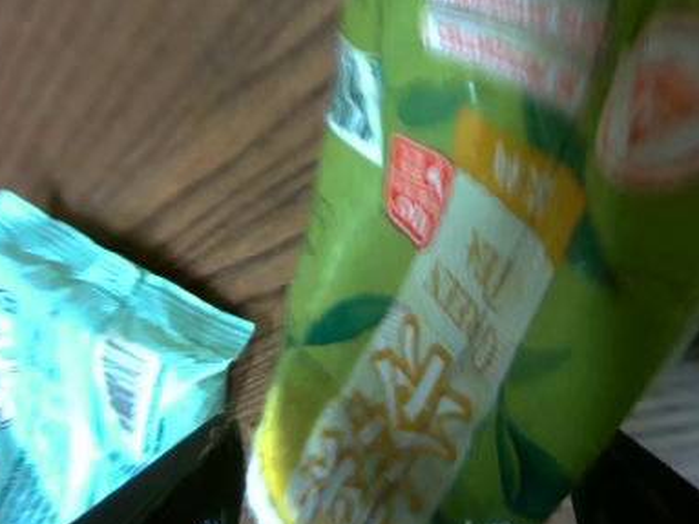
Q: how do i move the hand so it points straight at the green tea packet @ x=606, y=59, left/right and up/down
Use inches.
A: right: 0.9, up: 2.4
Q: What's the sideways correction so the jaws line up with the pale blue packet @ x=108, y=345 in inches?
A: left: 2.8
